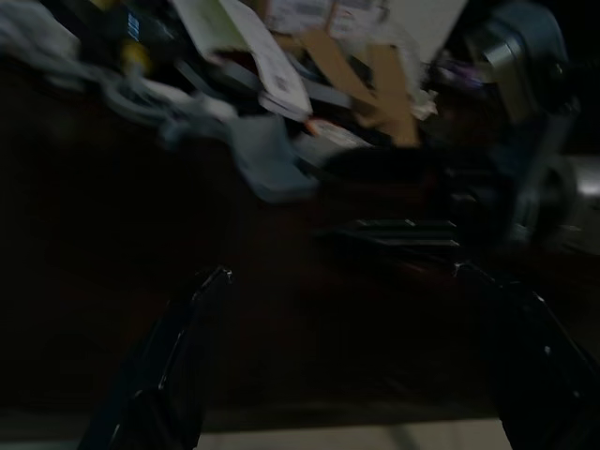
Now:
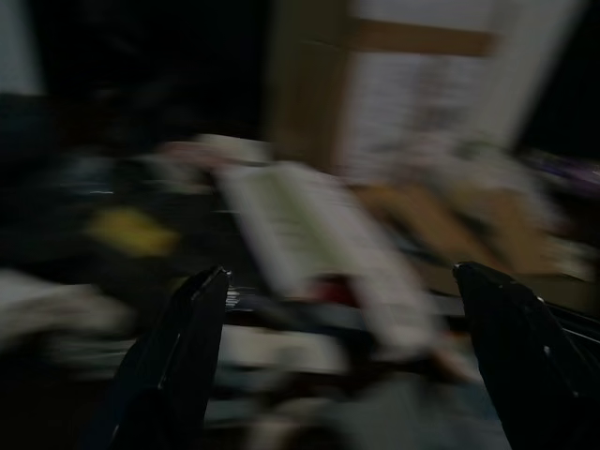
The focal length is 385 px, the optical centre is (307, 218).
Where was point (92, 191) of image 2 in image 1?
out of view
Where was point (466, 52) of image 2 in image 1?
out of view
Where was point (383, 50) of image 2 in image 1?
out of view
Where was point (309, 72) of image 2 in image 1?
out of view
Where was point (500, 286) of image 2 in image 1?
on the gripper
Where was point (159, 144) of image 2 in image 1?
out of view
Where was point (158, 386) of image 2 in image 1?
on the gripper
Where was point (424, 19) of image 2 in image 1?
out of view
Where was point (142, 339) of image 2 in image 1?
on the gripper
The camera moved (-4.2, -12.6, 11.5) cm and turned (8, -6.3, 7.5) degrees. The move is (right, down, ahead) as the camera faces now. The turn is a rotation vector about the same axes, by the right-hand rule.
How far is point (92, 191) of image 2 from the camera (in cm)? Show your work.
Match in image 1: out of view, so can't triangulate
Depth by eye ≈ 23.7 cm
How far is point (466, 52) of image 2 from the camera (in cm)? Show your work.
Match in image 1: out of view, so can't triangulate
Depth by eye ≈ 44.0 cm
